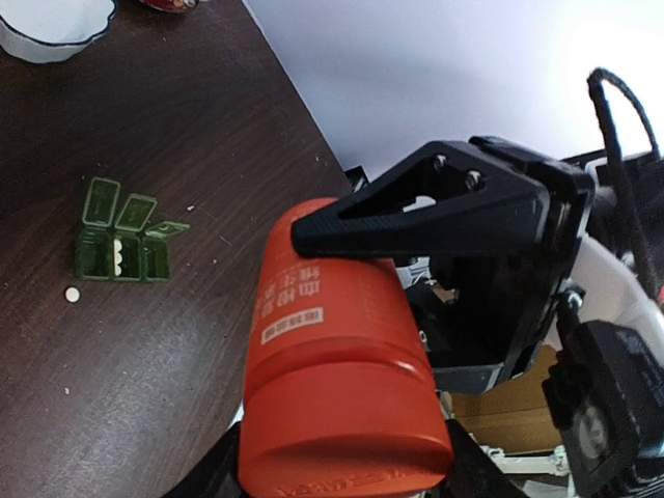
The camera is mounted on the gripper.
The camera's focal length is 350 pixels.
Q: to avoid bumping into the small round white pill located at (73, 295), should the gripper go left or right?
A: Right
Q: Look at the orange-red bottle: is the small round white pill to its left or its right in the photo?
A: Left
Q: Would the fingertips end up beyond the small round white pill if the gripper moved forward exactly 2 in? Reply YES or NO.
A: NO
